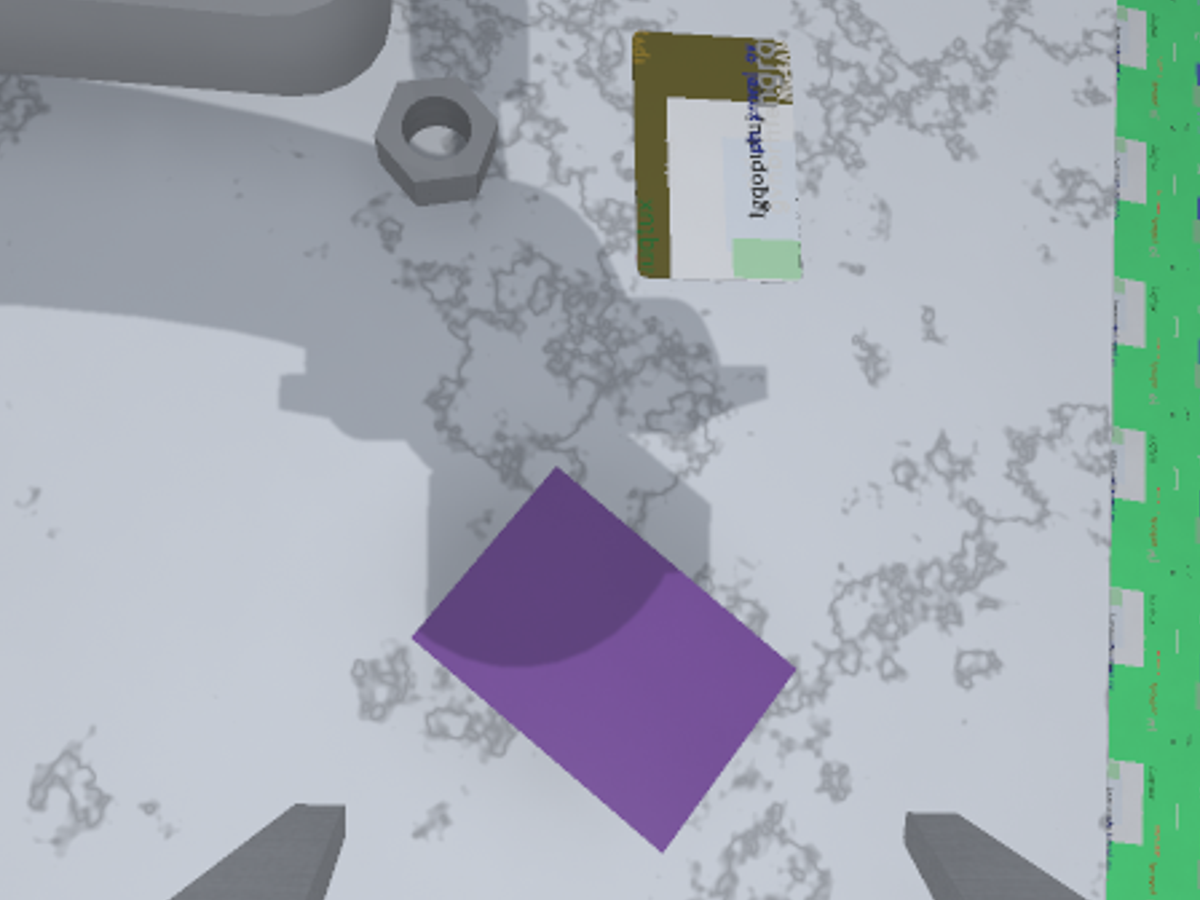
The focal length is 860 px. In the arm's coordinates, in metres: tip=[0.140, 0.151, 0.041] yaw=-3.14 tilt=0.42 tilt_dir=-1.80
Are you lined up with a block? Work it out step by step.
Block: pixel (606, 657)
Where the gripper would land: (569, 739)
Offset right in the image ≈ 0.008 m
Offset up in the image ≈ 0.017 m
Image right, in the arm's axes = (cos(yaw), sin(yaw)) = (cos(-3.14), sin(-3.14)) = (-1.000, -0.002)
Image up, in the arm's axes = (-sin(yaw), cos(yaw)) = (0.002, -1.000)
Move = offset right × image right + offset up × image up = 0.008 × (-1.000, -0.002) + 0.017 × (0.002, -1.000) = (-0.008, -0.017) m
Target = tip + move = (0.140, 0.151) + (-0.008, -0.017) = (0.132, 0.134) m
Length of the move = √((-0.008)² + (-0.017)²) = 0.019 m
Lined up (within 0.02 m)? 0.019 < 0.02, so yes
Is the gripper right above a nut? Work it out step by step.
Nut: pixel (448, 113)
Where the gripper would land: (569, 739)
Offset right in the image ≈ -0.033 m
Offset up in the image ≈ 0.174 m
Image right, in the arm's axes = (cos(yaw), sin(yaw)) = (cos(-3.14), sin(-3.14)) = (-1.000, -0.002)
Image up, in the arm's axes = (-sin(yaw), cos(yaw)) = (0.002, -1.000)
Move = offset right × image right + offset up × image up = -0.033 × (-1.000, -0.002) + 0.174 × (0.002, -1.000) = (0.033, -0.174) m
Target = tip + move = (0.140, 0.151) + (0.033, -0.174) = (0.173, -0.023) m
Length of the move = √(0.033² + (-0.174)²) = 0.177 m
Lined up (within 0.02 m)? 0.177 ≥ 0.02, so no
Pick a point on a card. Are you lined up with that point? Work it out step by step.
Card: pixel (713, 159)
Where the gripper would land: (569, 739)
Offset right in the image ≈ 0.053 m
Offset up in the image ≈ 0.170 m
Image right, in the arm's axes = (cos(yaw), sin(yaw)) = (cos(-3.14), sin(-3.14)) = (-1.000, -0.002)
Image up, in the arm's axes = (-sin(yaw), cos(yaw)) = (0.002, -1.000)
Move = offset right × image right + offset up × image up = 0.053 × (-1.000, -0.002) + 0.170 × (0.002, -1.000) = (-0.053, -0.170) m
Target = tip + move = (0.140, 0.151) + (-0.053, -0.170) = (0.087, -0.019) m
Length of the move = √((-0.053)² + (-0.170)²) = 0.178 m
Lined up (within 0.02 m)? 0.178 ≥ 0.02, so no
